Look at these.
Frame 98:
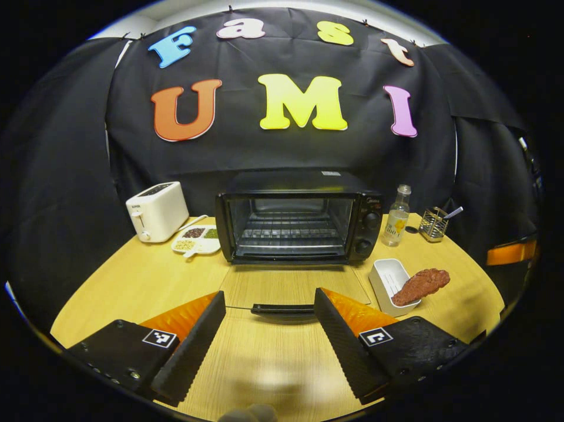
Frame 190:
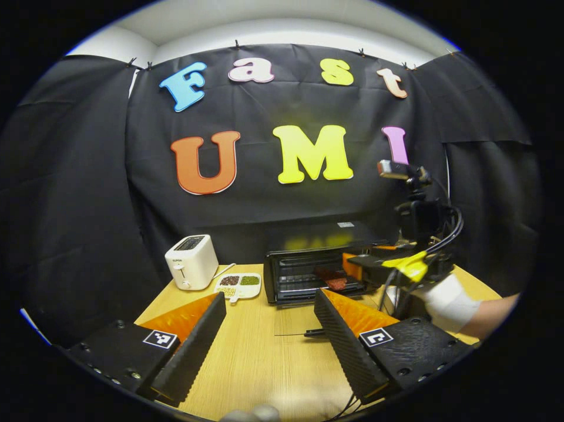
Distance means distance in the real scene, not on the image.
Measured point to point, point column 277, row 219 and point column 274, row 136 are 39.6 centimetres apart.
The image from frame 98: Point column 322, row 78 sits 54.4 centimetres from the camera.
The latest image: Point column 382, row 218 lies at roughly 81.2 centimetres from the camera.
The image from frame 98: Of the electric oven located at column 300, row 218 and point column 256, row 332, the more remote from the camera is the electric oven located at column 300, row 218.
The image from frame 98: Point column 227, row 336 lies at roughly 22.4 centimetres from the camera.
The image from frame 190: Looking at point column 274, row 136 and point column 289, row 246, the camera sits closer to point column 289, row 246.
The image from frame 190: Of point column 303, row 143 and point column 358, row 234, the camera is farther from point column 303, row 143.
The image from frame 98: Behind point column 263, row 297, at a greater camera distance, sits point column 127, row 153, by 22.3 centimetres.
